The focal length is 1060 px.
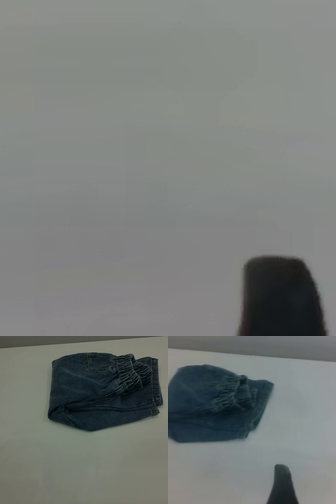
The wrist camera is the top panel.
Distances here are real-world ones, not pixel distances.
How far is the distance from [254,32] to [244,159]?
66 mm

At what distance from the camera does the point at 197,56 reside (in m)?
0.48

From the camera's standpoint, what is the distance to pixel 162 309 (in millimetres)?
427

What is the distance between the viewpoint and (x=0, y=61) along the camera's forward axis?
0.47 meters

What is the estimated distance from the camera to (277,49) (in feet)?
1.58

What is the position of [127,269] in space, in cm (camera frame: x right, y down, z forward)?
(-1.6, 4.1, 43.3)

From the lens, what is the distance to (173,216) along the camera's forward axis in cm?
44.4

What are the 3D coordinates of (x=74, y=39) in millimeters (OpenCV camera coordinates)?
(-43, -58, 479)

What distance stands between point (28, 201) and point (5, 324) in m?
0.05

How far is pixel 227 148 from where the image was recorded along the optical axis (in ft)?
1.51

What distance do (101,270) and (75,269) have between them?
11 millimetres

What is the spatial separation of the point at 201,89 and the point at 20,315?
128mm

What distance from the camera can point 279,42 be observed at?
48.4 centimetres

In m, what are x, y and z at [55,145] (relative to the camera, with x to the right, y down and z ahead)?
(-0.048, -0.010, 0.455)

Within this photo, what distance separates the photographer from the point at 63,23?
1.583 ft

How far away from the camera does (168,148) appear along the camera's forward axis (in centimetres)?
45.8
